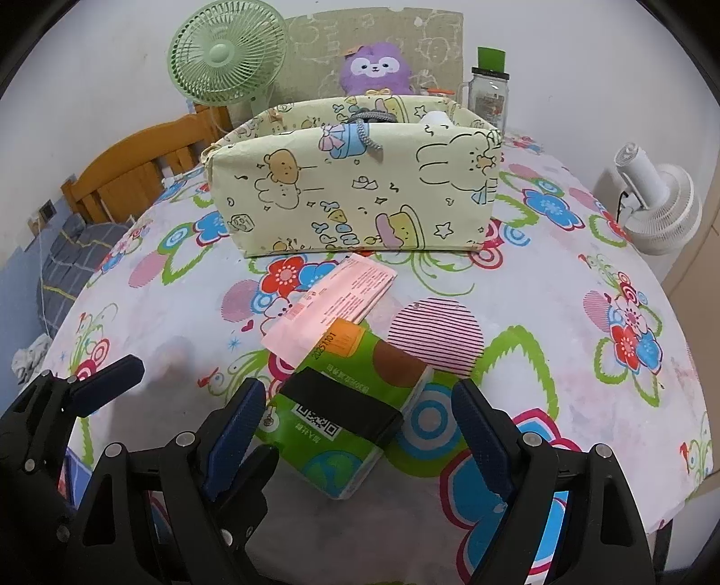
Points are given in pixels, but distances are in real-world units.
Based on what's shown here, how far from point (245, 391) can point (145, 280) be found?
222 millimetres

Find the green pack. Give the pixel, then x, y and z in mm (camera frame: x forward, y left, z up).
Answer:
[390, 368], at (122, -15, -27)

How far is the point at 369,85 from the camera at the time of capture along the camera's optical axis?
382mm

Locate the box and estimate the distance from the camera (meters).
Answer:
(354,189), 0.161 meters

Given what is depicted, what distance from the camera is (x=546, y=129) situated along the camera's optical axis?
1.490ft

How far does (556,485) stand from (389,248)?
0.597ft

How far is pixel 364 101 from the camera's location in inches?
9.01

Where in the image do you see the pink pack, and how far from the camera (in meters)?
(327,302), 0.168 meters

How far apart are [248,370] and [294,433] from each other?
64 millimetres

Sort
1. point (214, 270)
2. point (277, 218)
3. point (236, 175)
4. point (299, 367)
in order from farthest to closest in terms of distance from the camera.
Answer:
point (214, 270) → point (277, 218) → point (236, 175) → point (299, 367)

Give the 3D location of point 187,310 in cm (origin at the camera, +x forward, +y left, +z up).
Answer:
(19.0, 13.5, -0.2)

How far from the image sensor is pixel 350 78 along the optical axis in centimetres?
39.2

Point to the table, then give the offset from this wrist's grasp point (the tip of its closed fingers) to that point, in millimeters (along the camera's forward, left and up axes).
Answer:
(562,315), offset (28, -144, 31)

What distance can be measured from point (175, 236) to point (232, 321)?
182mm

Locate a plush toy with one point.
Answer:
(375, 69)

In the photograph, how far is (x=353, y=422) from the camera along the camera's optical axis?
0.353 feet

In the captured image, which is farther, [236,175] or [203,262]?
[203,262]

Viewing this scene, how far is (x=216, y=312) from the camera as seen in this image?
186 mm

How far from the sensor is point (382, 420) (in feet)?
0.353

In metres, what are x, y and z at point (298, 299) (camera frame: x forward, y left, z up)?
(0.188, 0.041, 0.006)

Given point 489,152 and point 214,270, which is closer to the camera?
point 489,152

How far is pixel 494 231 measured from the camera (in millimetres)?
218
